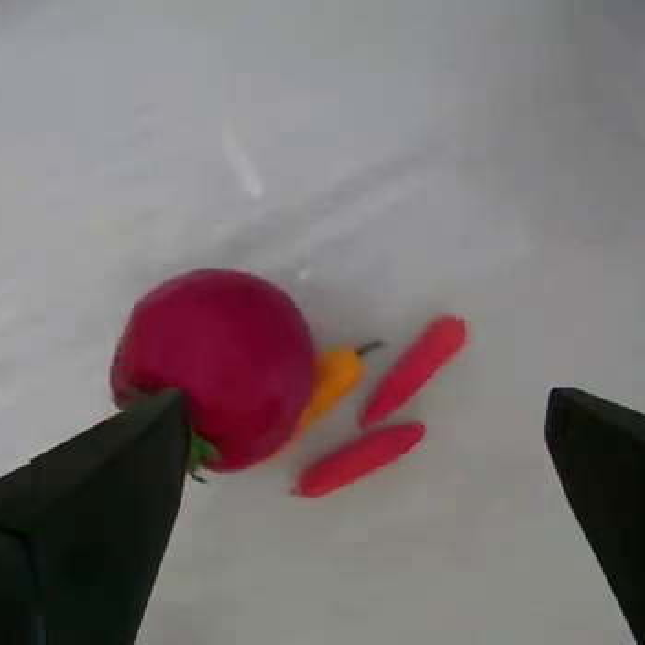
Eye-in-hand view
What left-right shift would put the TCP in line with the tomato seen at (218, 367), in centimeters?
Estimate: 3.8 cm left.
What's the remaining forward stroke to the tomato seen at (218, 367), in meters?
Still 0.062 m.
